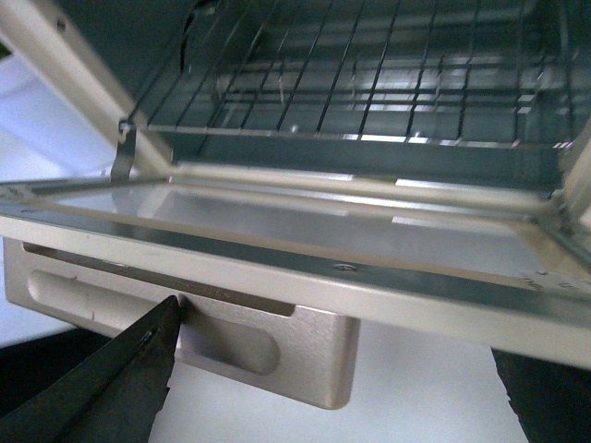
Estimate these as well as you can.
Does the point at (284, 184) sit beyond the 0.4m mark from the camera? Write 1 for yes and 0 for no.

0

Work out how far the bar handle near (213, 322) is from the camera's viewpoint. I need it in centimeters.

Measured from the camera, the bar handle near (213, 322) is 9.7cm away.

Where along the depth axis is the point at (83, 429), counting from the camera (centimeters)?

Along the camera's viewing axis, the point at (83, 429) is 6.1cm out.

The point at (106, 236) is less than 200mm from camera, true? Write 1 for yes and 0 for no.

1

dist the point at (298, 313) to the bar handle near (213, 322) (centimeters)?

Going straight from the point at (298, 313) to the bar handle near (213, 322) covers 2.5cm.

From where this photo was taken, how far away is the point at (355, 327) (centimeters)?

The range from the camera to the point at (355, 327) is 8.9cm.

